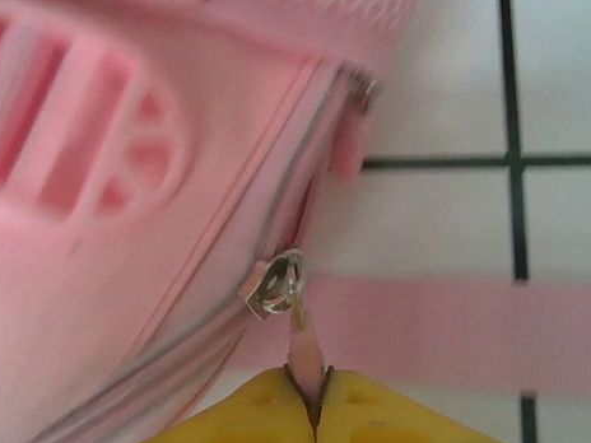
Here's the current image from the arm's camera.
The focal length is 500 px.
What's the range from the camera to pixel column 412, row 85 in inches?

About 5.4 inches

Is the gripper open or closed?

The gripper is closed, with its tips together on the zip's pull tab.

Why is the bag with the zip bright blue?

The bag with the zip isn't blue; it is pink.

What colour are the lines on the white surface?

Dark green or black

how far is it pixel column 531, row 315 to the pink strap at column 511, row 334
In inches, please.

About 0.3 inches

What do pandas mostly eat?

Pandas mostly eat bamboo.

How far is the pink strap at column 511, row 334 from where the picture was taken in inches?

About 4.9 inches

